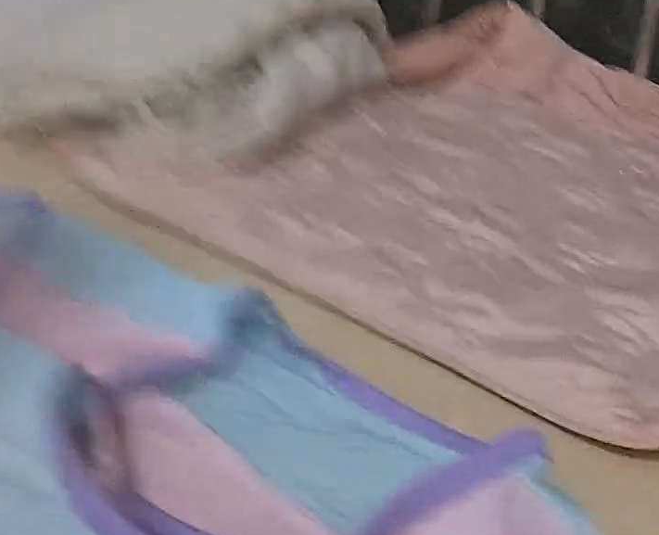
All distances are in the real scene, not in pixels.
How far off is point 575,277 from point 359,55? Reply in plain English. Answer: That's roughly 359 mm.
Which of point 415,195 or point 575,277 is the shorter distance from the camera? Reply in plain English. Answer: Point 575,277, by the look of it.
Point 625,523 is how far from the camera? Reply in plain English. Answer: It's roughly 226 mm from the lens.
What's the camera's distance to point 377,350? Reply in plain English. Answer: Close to 314 mm.
